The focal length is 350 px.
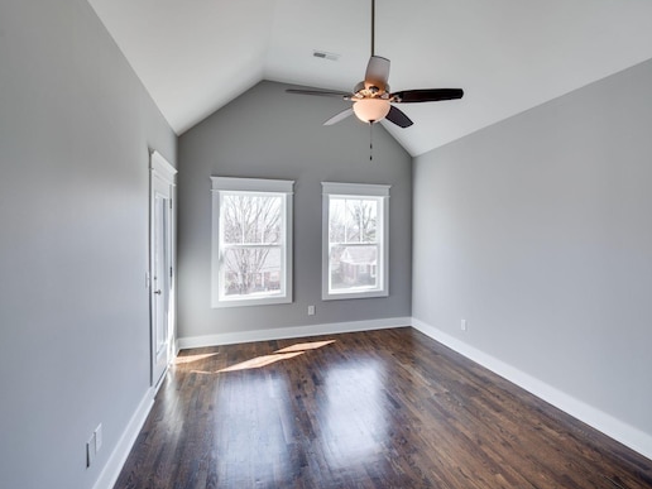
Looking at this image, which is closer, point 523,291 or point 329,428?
point 329,428

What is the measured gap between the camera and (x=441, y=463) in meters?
2.27

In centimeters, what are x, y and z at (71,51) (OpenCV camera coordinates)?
(-116, -89, 162)

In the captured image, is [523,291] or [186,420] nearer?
[186,420]

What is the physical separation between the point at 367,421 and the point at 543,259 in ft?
6.95

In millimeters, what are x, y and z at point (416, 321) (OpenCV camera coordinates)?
(1359, 1145, 5187)

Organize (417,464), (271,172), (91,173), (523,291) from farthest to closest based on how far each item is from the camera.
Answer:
(271,172) > (523,291) > (417,464) > (91,173)

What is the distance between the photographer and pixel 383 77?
2158 millimetres

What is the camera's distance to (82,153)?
177 cm

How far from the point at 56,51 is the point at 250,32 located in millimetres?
1875

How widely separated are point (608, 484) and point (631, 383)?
29.5 inches

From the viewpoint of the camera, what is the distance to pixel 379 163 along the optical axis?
5.07 meters

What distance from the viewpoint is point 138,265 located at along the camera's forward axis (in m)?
2.71

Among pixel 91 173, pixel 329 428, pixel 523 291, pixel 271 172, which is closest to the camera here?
pixel 91 173

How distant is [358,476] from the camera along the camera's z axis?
2161 millimetres

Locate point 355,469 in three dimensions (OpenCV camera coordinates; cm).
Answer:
(19, 141, 223)

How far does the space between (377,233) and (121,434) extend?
3800mm

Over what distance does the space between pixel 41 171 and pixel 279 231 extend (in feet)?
11.1

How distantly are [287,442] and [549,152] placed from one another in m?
3.21

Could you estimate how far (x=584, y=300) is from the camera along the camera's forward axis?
2.75 m

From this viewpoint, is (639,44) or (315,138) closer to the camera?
(639,44)

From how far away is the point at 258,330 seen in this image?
4674 mm

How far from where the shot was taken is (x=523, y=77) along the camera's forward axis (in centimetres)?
293
